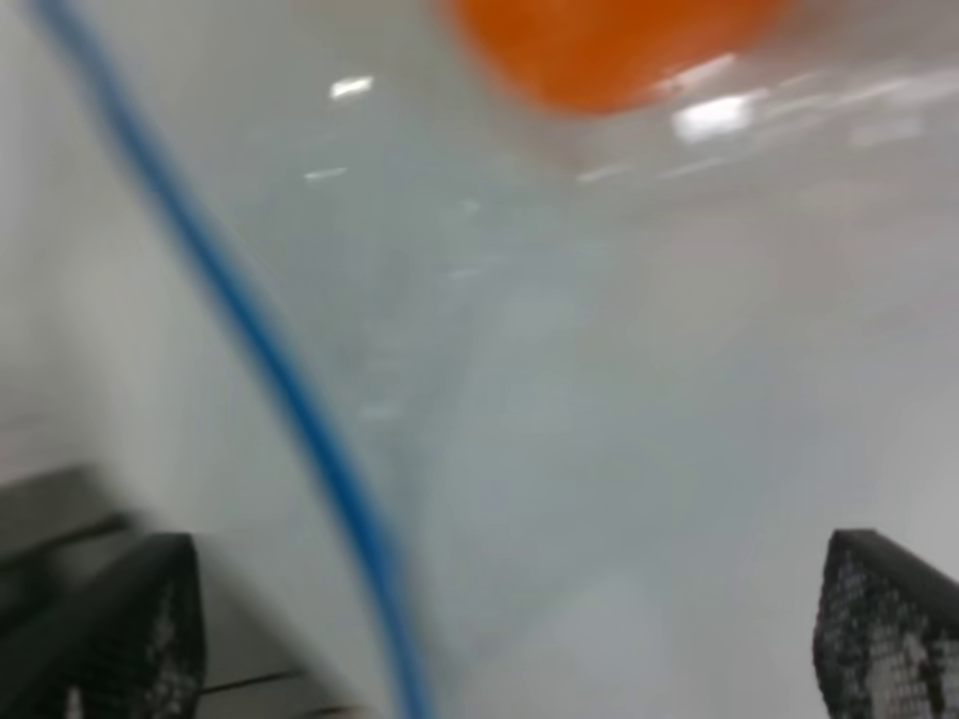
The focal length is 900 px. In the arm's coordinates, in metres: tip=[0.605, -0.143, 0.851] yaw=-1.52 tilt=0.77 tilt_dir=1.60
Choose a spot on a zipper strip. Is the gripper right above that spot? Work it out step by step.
Zipper strip: at (267, 346)
Going straight down, the gripper lands at: (908, 336)
Gap right in the image ≈ -0.269 m
Gap up in the image ≈ -0.070 m
Image right, in the arm's axes = (cos(yaw), sin(yaw)) = (cos(-1.52), sin(-1.52)) = (0.051, -0.999)
Image up, in the arm's axes = (-sin(yaw), cos(yaw)) = (0.999, 0.051)
Move = gap right × image right + gap up × image up = -0.269 × (0.051, -0.999) + (-0.070) × (0.999, 0.051) = (-0.084, 0.265) m
Goal = tip + move = (0.605, -0.143) + (-0.084, 0.265) = (0.521, 0.122) m
Length of the move = √((-0.084)² + 0.265²) = 0.278 m
Lined up (within 0.02 m)? 0.278 ≥ 0.02, so no
